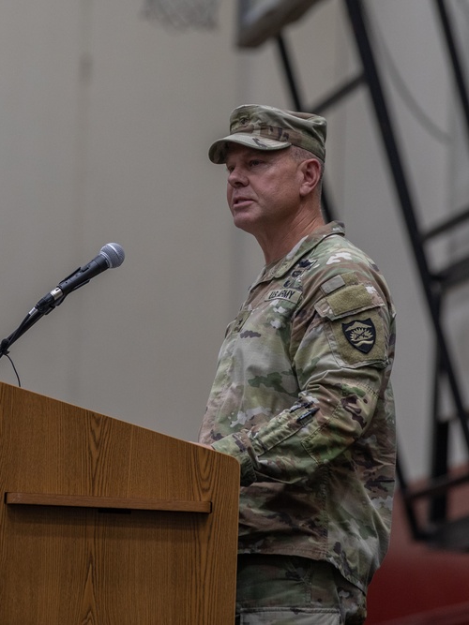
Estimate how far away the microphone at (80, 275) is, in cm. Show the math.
Edges: (42, 314), (122, 246)
Actual size across the line of sight ≈ 20.8 cm
Size in pixels = √((122 − 42)² + (314 − 246)²) = 105 px
Focal length ≈ 4410 px
Distance = focal length × actual size / size in pixels = 4410 × 20.8 / 105 = 873.6 cm
